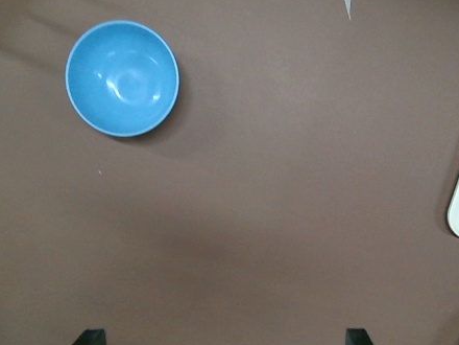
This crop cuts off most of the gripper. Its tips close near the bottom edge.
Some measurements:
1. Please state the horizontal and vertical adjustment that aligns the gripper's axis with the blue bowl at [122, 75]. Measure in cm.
Shift 15.6 cm left and 16.9 cm up.
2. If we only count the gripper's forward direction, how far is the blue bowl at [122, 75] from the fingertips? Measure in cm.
The blue bowl at [122, 75] is 36.5 cm ahead.
